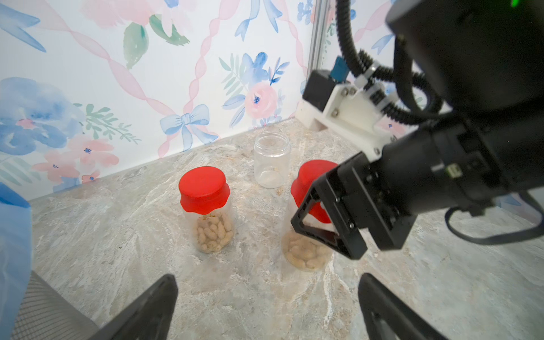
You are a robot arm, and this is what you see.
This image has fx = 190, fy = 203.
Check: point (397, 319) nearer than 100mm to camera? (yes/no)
Yes
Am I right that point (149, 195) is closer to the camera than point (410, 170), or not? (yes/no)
No
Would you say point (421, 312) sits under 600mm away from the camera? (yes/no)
Yes
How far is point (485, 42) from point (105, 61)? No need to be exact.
~570mm
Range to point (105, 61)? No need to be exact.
~404mm
